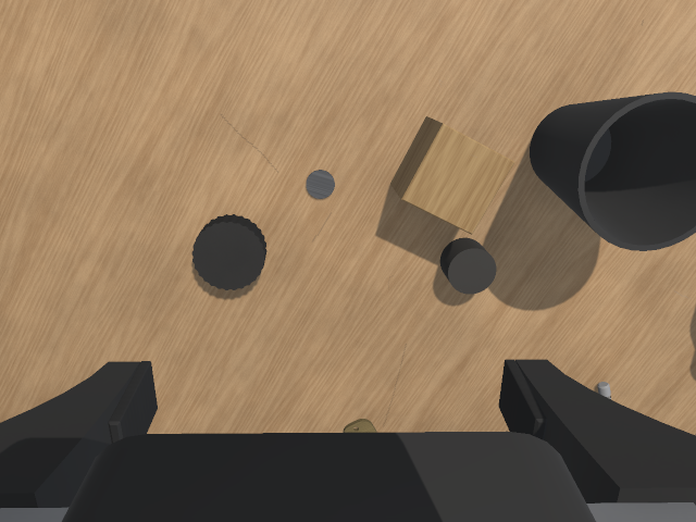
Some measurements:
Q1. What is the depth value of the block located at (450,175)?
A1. 12.6 in.

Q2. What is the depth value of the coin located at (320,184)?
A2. 14.2 in.

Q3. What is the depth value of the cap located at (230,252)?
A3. 14.0 in.

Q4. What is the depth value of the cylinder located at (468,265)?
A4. 14.3 in.

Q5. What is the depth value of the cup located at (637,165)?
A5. 13.4 in.

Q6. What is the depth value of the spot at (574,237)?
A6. 15.2 in.

